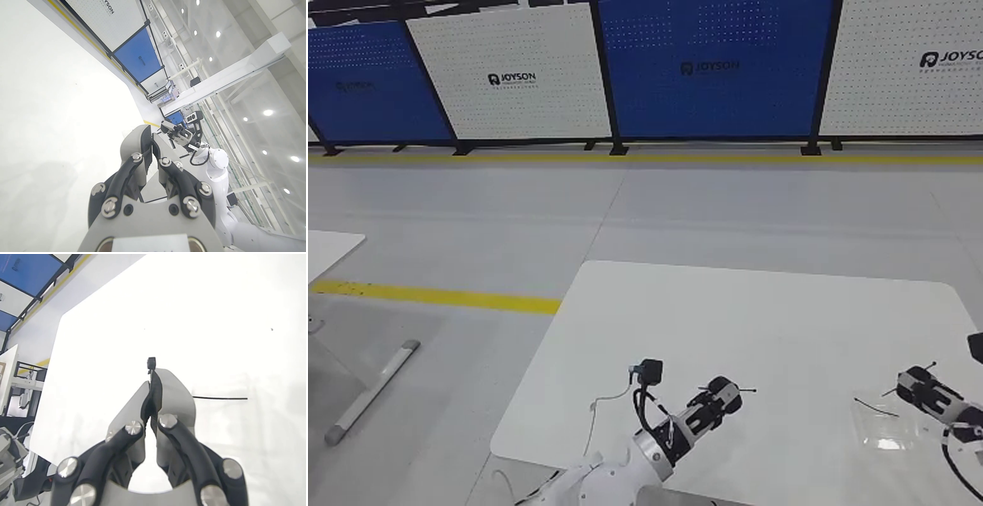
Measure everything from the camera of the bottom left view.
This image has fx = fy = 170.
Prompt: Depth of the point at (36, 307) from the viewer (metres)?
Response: about 3.48 metres

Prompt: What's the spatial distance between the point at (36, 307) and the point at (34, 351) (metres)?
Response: about 1.04 metres

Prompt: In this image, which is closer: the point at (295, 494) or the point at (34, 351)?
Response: the point at (295, 494)

